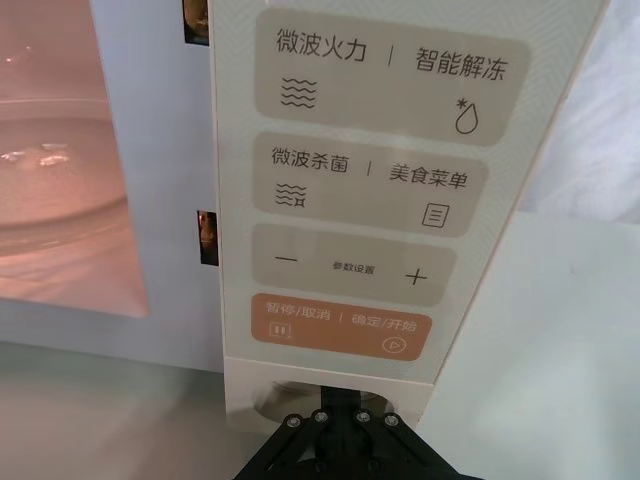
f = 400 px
Which is nearer in depth, the point at (x=604, y=310) or the wide cream button at (x=275, y=403)?
(1) the wide cream button at (x=275, y=403)
(2) the point at (x=604, y=310)

1

Give me the depth of the point at (x=400, y=309).
(1) 218 mm
(2) 123 mm

2

Give the depth of the point at (x=94, y=206) relative to the camera.
(1) 58 mm
(2) 524 mm
(3) 251 mm
(4) 120 mm

3

